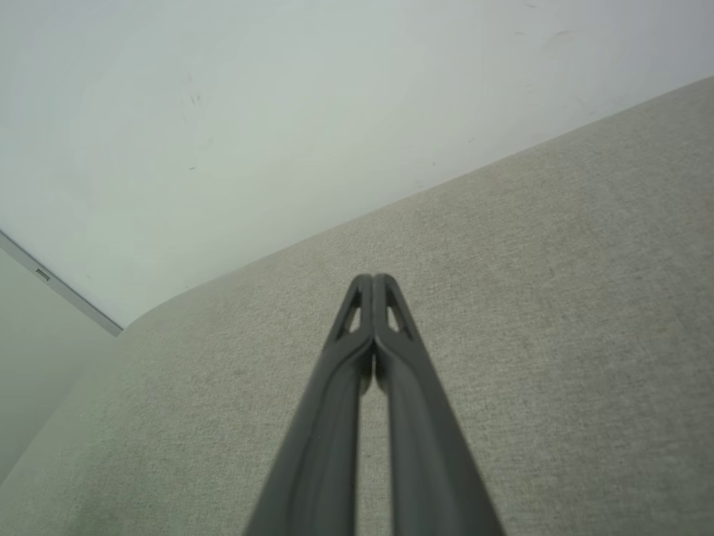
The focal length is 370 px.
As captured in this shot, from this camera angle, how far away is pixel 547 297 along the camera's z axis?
0.793 feet

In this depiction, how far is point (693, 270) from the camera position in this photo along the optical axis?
0.203 meters

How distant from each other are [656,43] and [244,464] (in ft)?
2.281

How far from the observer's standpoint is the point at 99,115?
26.71 inches

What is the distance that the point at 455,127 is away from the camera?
1.899ft

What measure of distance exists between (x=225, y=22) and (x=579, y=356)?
0.633 meters

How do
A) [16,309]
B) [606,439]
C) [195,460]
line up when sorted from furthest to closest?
[16,309] → [195,460] → [606,439]

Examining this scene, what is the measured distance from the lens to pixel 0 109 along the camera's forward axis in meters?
0.707

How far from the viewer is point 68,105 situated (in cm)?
67.7

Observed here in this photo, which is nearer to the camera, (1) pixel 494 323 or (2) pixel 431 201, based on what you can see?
(1) pixel 494 323

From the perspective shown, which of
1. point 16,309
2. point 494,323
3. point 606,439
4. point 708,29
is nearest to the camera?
point 606,439

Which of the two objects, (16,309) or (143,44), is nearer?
(143,44)

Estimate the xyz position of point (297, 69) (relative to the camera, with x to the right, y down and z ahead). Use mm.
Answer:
(-92, -311, 568)

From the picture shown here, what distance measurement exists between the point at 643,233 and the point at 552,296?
78 millimetres

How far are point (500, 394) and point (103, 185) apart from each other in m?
0.881

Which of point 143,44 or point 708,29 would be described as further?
point 143,44

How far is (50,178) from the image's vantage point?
793mm

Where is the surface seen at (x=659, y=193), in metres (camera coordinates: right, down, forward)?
(0.225, -0.055, 0.257)

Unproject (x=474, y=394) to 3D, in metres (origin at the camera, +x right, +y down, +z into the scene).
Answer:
(0.072, 0.077, 0.220)

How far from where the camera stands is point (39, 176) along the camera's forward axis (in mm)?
796

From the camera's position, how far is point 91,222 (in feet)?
2.803

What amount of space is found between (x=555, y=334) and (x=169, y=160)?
2.412 ft

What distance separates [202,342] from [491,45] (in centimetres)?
56.1
